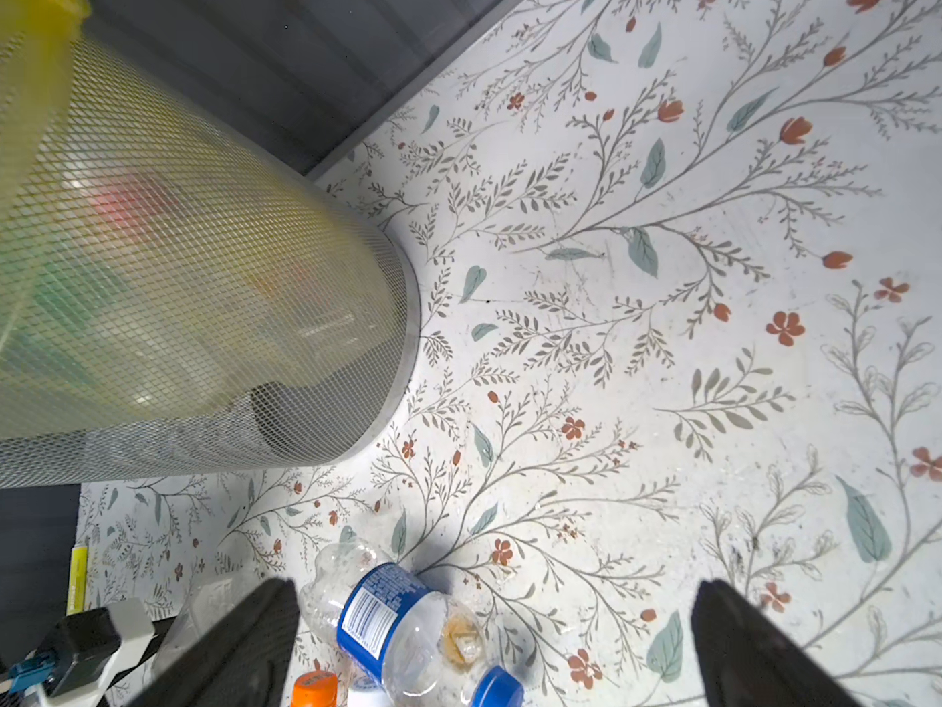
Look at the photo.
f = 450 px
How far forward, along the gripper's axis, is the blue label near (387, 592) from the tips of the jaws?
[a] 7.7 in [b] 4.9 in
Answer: b
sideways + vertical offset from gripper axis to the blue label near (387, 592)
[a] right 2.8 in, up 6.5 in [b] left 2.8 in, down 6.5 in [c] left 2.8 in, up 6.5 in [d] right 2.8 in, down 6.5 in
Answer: b
